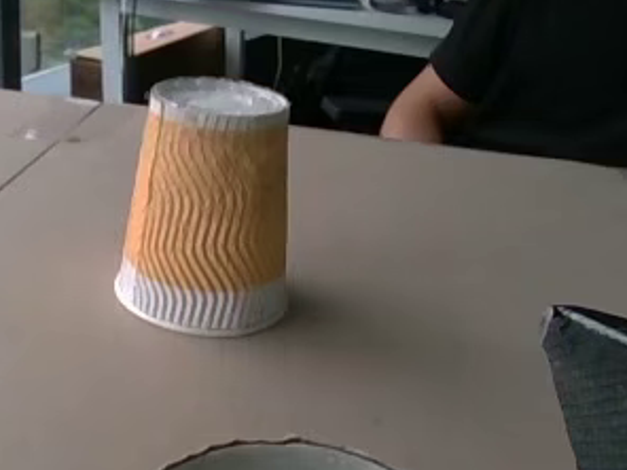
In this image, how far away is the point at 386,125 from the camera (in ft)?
3.236

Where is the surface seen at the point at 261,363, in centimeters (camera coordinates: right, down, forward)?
(-1.9, 4.6, 30.1)

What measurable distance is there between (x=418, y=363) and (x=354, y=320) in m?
0.034

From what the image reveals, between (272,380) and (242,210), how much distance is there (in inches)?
2.42

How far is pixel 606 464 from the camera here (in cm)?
9.3

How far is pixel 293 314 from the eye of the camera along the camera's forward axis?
1.110 ft

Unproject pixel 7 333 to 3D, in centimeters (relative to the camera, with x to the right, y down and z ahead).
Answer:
(-11.1, 3.5, 29.2)

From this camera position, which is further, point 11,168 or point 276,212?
point 11,168

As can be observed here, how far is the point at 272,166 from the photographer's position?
30.9cm

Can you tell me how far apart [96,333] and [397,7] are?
115.2 cm

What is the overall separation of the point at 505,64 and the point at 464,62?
0.140 feet

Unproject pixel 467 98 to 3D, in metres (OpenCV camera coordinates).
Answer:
(0.160, -0.144, 0.951)

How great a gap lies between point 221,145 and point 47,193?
0.532 ft

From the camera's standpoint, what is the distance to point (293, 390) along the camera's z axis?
0.948 feet

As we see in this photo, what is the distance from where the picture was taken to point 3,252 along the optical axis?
13.86 inches

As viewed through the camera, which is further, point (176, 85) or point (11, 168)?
point (11, 168)

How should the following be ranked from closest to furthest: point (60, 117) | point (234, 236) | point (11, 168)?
point (234, 236) → point (11, 168) → point (60, 117)

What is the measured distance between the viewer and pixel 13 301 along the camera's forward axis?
12.36 inches

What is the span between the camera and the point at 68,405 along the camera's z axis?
0.849ft

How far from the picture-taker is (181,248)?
0.309 m

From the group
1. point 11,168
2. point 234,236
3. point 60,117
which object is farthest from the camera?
point 60,117

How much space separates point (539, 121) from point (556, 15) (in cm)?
10.3
